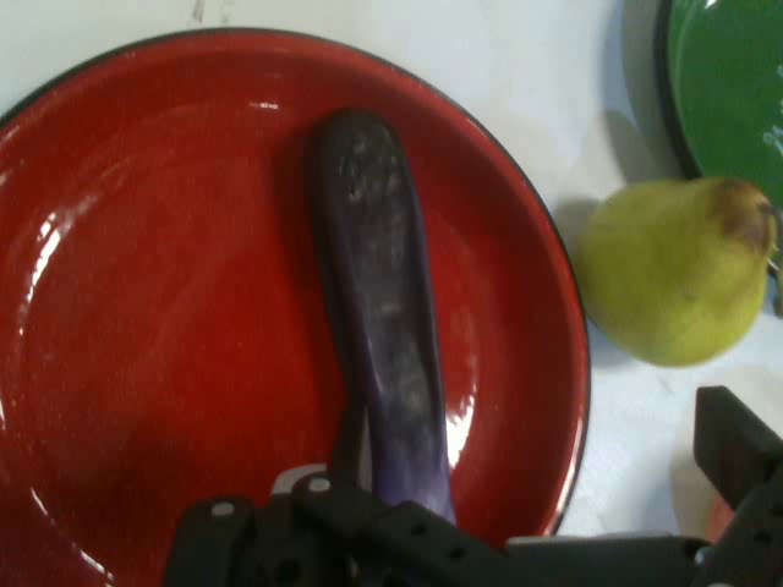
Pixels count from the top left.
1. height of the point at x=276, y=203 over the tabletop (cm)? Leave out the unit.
0.0
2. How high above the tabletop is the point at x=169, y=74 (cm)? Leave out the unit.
2.8
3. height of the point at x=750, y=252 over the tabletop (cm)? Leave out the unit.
8.6
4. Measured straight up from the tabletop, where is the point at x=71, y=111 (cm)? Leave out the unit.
3.1
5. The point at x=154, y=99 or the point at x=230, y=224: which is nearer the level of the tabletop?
point at x=230, y=224
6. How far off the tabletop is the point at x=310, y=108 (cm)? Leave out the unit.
1.6
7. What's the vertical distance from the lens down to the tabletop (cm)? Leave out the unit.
29.1
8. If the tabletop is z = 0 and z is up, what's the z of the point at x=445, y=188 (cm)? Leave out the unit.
1.5
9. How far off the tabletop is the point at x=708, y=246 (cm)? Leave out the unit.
7.9
